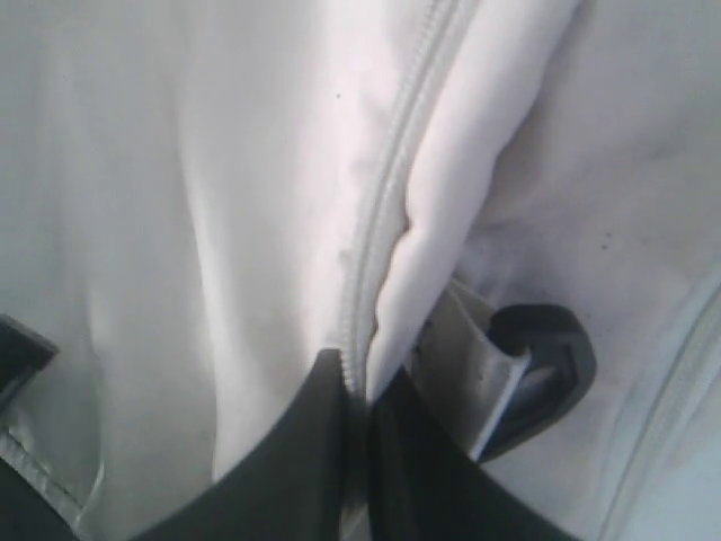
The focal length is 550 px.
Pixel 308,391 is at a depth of 96 mm.
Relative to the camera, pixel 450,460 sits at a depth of 78 mm.
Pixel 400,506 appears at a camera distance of 65 mm.
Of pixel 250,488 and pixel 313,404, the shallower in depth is pixel 250,488.
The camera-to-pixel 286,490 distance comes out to 68 mm.
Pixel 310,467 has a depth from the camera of 74 mm.
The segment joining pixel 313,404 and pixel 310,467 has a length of 18 mm.
